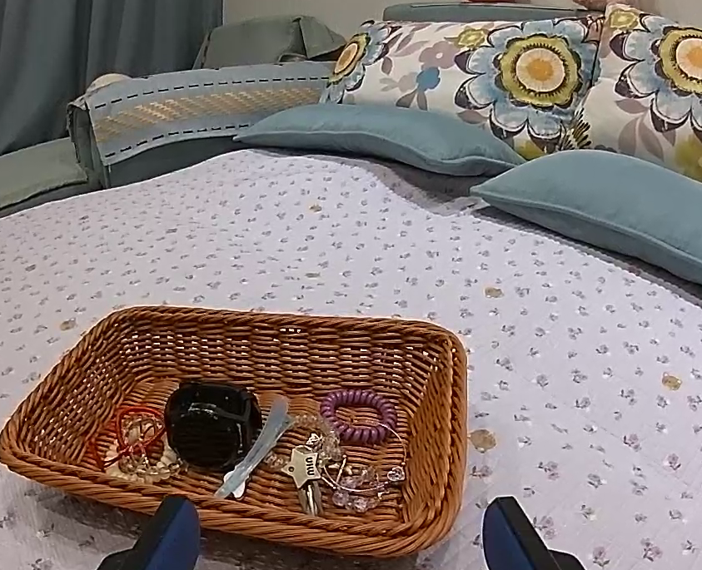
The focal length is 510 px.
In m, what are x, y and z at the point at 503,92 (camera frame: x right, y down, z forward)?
(0.294, -0.386, 0.927)

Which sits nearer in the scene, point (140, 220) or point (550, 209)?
point (550, 209)

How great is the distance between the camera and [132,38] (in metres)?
2.032

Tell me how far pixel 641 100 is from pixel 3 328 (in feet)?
3.275

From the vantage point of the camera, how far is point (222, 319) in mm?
390

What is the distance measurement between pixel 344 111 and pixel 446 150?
32.0 centimetres

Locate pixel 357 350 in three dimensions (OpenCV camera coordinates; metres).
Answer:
(0.005, 0.048, 0.373)

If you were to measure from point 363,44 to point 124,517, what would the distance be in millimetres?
1258

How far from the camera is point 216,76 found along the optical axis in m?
1.233

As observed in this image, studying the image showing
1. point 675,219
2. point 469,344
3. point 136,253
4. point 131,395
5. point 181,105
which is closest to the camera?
point 131,395

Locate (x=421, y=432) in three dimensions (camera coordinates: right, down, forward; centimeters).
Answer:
(4.6, 9.4, 31.9)

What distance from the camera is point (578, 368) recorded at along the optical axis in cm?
44.5

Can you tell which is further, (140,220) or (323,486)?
(140,220)

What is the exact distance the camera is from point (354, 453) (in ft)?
1.046

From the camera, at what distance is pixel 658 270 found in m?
0.604

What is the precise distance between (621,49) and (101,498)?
1.008 meters

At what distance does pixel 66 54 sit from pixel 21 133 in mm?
400

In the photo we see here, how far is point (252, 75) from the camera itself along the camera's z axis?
1.286 metres

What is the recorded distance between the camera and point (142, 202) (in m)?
0.895

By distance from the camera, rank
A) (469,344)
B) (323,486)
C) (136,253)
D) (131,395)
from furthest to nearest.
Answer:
(136,253)
(469,344)
(131,395)
(323,486)

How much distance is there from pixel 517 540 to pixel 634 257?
2.169 feet

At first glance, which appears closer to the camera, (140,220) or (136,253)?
(136,253)

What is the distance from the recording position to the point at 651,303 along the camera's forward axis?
53.1 centimetres
